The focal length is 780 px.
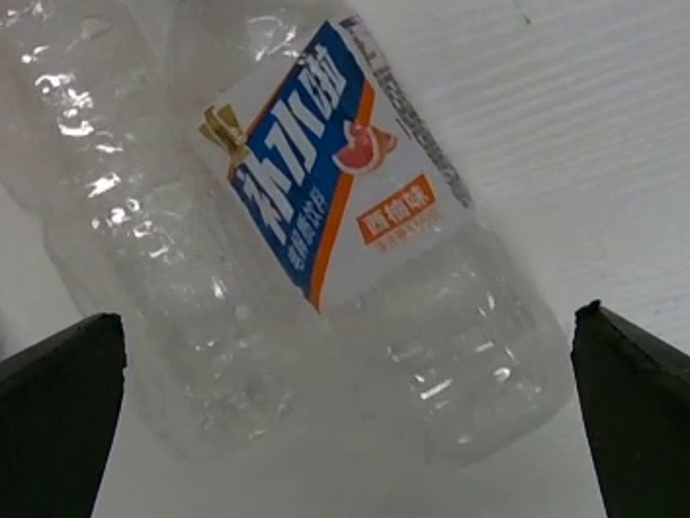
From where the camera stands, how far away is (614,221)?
11.04 inches

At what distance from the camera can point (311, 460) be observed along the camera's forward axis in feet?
1.03

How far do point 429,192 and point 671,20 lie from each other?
0.12 meters

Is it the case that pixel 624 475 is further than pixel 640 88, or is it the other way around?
pixel 640 88

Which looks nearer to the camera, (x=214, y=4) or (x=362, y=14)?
(x=214, y=4)

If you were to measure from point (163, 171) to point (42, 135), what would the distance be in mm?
43

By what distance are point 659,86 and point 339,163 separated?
0.13 m

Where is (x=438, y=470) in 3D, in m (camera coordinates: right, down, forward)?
(0.038, 0.084, 0.311)

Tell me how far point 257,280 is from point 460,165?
87 millimetres

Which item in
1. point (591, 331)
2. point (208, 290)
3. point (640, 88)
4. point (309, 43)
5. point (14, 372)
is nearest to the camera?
point (14, 372)

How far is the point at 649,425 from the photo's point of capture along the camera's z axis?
107mm

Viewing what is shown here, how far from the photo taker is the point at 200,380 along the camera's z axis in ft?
1.01

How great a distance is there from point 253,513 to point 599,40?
9.01 inches

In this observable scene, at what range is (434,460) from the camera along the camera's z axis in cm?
30.9

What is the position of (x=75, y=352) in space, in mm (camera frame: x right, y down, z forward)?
(-43, 15, 127)

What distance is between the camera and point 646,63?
266 mm

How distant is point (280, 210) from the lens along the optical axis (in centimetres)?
22.3

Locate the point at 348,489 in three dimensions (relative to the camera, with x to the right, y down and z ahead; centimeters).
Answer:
(0.2, 9.3, 31.7)

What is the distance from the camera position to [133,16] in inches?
10.82

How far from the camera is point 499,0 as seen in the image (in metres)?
0.26

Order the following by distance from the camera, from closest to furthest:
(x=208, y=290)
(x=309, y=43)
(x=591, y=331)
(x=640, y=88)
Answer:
(x=591, y=331) < (x=309, y=43) < (x=640, y=88) < (x=208, y=290)

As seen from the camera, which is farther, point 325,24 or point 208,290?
point 208,290

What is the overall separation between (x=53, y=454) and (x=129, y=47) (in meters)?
0.19
